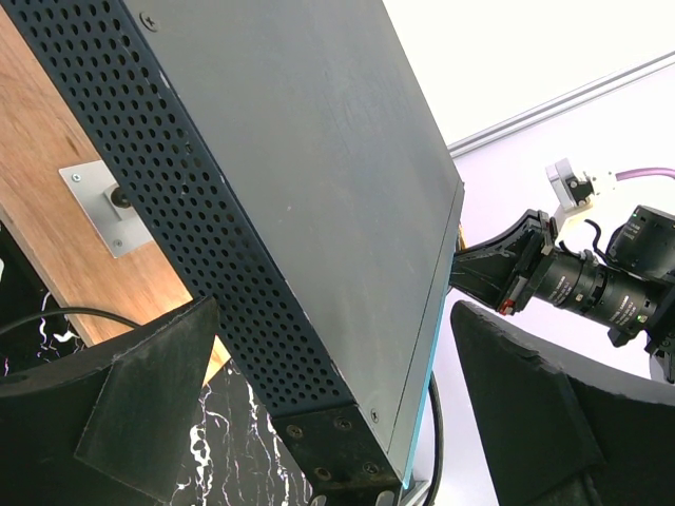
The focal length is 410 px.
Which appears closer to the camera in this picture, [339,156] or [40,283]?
[339,156]

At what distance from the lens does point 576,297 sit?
400 millimetres

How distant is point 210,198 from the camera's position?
0.440 feet

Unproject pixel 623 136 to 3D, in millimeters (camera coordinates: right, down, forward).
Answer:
(604, -255, 862)

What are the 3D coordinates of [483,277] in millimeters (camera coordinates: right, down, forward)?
(151, 22, 430)

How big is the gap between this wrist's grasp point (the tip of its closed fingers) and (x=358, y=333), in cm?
2.6

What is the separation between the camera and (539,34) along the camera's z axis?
2.862ft

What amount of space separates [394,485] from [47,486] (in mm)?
128

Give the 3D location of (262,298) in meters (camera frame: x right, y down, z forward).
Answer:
(-0.027, 0.015, 0.145)

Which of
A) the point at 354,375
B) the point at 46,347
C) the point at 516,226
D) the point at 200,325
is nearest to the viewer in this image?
the point at 200,325

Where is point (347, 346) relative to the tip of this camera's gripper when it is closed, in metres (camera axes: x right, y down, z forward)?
(0.005, 0.015, 0.009)

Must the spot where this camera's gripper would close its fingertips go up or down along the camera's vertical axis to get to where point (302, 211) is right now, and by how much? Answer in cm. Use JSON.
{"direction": "up", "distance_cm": 3.7}

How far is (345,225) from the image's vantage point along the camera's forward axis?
193mm

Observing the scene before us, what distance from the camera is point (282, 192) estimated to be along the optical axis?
6.10 inches

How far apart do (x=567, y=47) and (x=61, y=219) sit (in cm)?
98.6

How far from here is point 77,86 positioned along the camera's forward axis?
0.132 m

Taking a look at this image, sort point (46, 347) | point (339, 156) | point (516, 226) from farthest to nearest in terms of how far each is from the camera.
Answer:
point (516, 226)
point (46, 347)
point (339, 156)

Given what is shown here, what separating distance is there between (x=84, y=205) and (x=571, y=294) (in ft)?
1.606

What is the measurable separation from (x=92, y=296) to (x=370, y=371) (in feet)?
1.081

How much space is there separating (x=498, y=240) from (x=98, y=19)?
0.400 metres

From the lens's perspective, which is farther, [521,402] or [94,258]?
[94,258]

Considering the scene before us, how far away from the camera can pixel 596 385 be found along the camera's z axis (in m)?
0.074

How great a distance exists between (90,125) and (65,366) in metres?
0.091

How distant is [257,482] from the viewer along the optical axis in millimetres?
505

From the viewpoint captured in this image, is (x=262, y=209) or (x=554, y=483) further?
(x=262, y=209)

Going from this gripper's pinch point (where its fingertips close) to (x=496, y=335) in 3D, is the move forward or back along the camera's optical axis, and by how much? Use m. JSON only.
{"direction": "back", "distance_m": 0.038}

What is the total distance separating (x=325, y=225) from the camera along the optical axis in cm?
17.5
